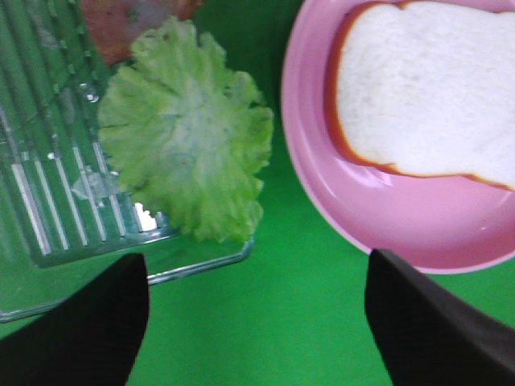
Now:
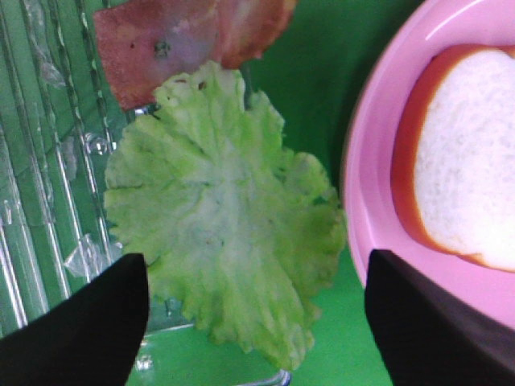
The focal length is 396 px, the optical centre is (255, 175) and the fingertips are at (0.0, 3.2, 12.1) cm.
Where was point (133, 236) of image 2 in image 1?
[126, 164]
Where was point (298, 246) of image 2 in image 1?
[244, 141]
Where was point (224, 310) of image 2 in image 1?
[201, 215]
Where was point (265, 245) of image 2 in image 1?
[223, 150]
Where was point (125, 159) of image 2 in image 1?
[113, 104]
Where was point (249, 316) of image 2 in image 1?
[219, 211]
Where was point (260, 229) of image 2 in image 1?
[219, 139]
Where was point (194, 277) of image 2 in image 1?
[176, 193]
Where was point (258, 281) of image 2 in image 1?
[222, 180]
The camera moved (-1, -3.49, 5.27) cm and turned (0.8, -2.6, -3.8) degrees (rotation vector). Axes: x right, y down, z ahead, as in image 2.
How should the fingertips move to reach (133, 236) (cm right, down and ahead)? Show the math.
Match in image 1: (126, 164)
Lens distortion: small
Corrected for the turn = (126, 164) rotated by (-0.8, 2.6, 3.8) degrees = (146, 162)
Disparity in y = 162 - 236 = -74 px
Pixels from centre = 162 - 175 = -13 px
Depth = (focal length · move down - pixels from centre · move ahead) / disparity = (396 · (-3.49) - (-13) · 5.27) / (-74) = (-1382.04 - (-68.51)) / (-74) = -1313.53 / (-74) = 17.8 cm
Right of the camera = (x - centre x) · depth / focal length = (133 - 255) · 17.8 / 396 = -5.5 cm
Down from the camera = (y - centre y) · depth / focal length = (236 - 175) · 17.8 / 396 = 2.7 cm
Offset = (right, down, depth) - fingertips = (-5.5, 2.7, 17.8) - (0.0, 3.2, 12.1) = (-5.5, -0.5, 5.7) cm
Would the fingertips close on that exact spot? no
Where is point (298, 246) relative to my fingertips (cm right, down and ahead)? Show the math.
Match in image 1: (244, 141)
Lens distortion: small
Corrected for the turn = (244, 141) rotated by (-0.8, 2.6, 3.8) degrees = (264, 147)
Disparity in y = 147 - 246 = -99 px
Pixels from centre = 147 - 175 = -28 px
Depth = (focal length · move down - pixels from centre · move ahead) / disparity = (396 · (-3.49) - (-28) · 5.27) / (-99) = (-1382.04 - (-147.56)) / (-99) = -1234.48 / (-99) = 12.5 cm
Right of the camera = (x - centre x) · depth / focal length = (298 - 255) · 12.5 / 396 = 1.4 cm
Down from the camera = (y - centre y) · depth / focal length = (246 - 175) · 12.5 / 396 = 2.2 cm
Offset = (right, down, depth) - fingertips = (1.4, 2.2, 12.5) - (0.0, 3.2, 12.1) = (1.4, -1.0, 0.4) cm
Would the fingertips close on that exact spot? maybe
